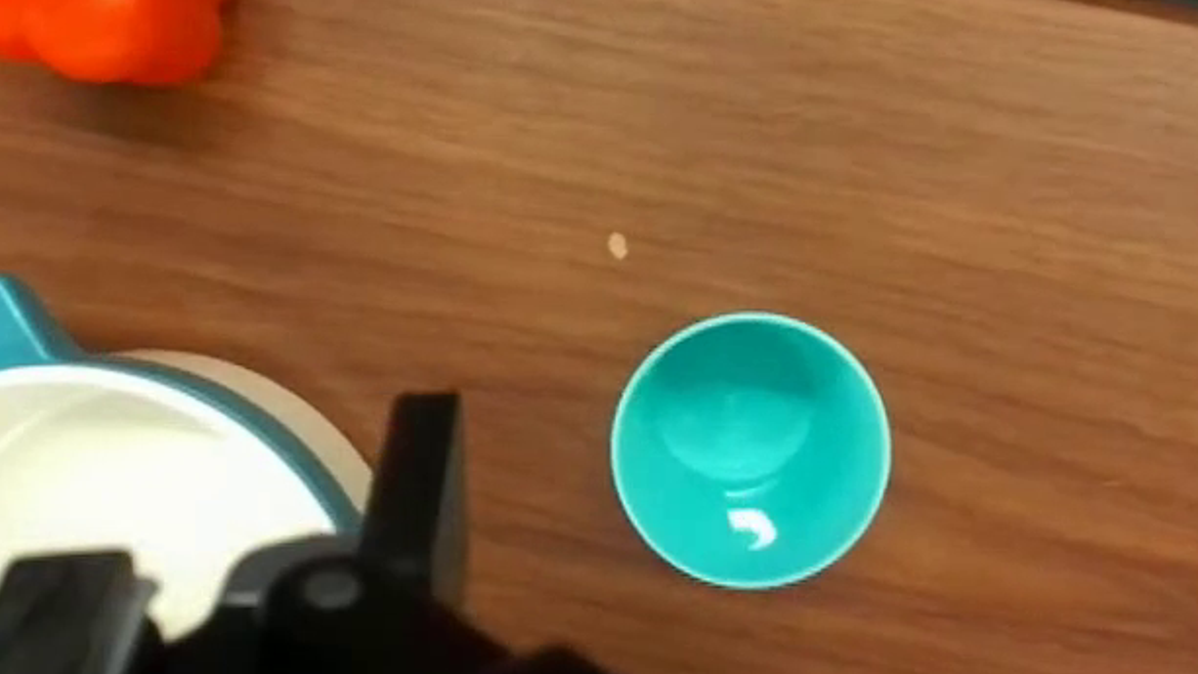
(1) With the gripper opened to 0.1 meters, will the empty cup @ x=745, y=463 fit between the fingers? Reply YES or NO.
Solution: YES
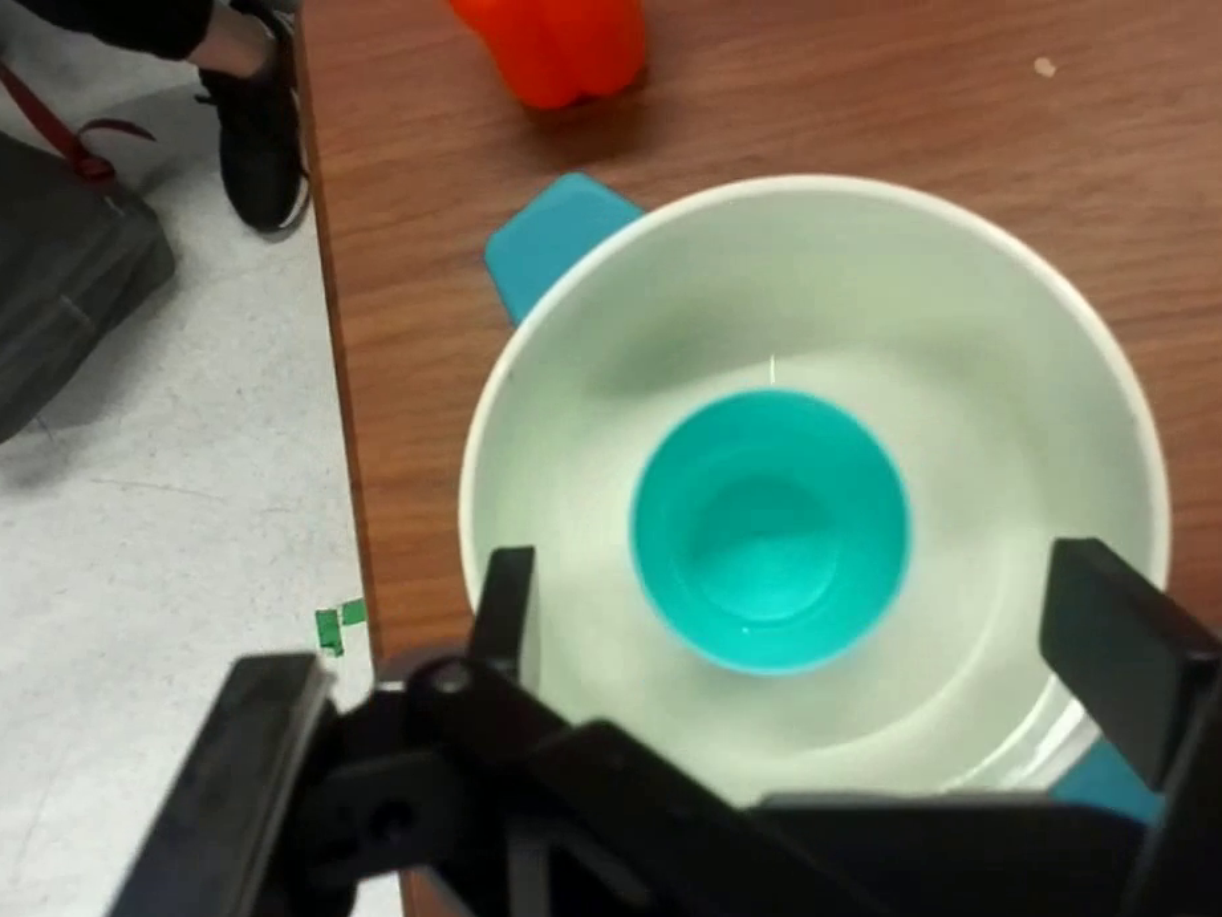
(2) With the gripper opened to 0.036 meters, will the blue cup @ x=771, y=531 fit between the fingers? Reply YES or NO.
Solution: NO
